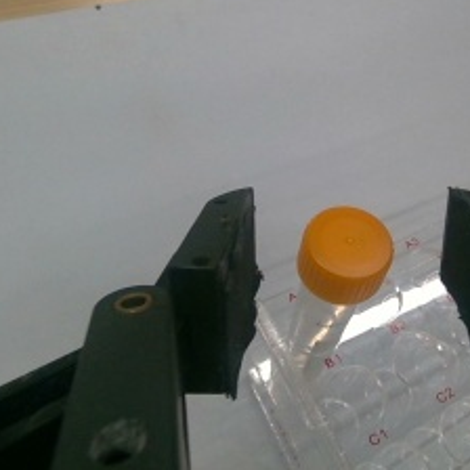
- the orange screw cap at 345,254 grip opening: 2.1 cm
